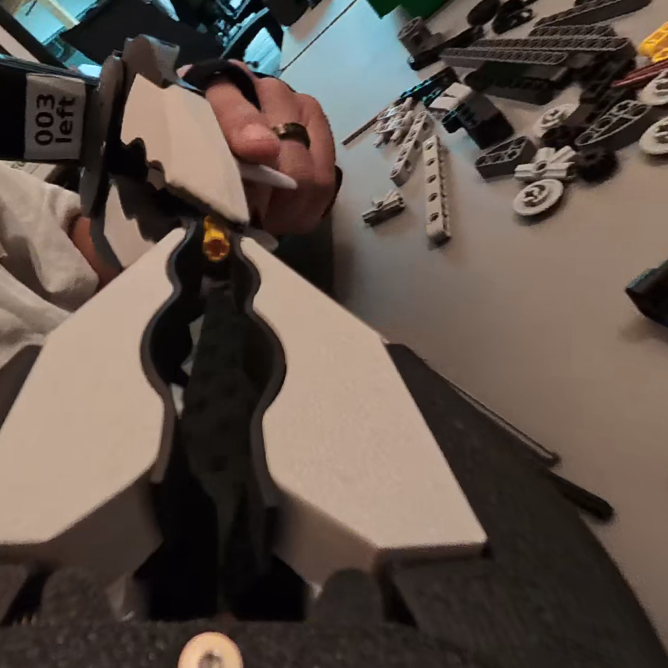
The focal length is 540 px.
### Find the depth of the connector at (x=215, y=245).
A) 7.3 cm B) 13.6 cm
B) 13.6 cm

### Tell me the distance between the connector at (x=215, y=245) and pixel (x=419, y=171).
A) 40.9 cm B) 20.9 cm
B) 20.9 cm

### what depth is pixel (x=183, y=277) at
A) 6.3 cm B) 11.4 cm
B) 11.4 cm

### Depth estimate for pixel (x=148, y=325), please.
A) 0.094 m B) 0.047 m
A) 0.094 m

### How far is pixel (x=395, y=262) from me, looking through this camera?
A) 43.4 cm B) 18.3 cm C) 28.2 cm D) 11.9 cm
C) 28.2 cm

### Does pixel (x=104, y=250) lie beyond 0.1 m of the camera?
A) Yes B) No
A) Yes

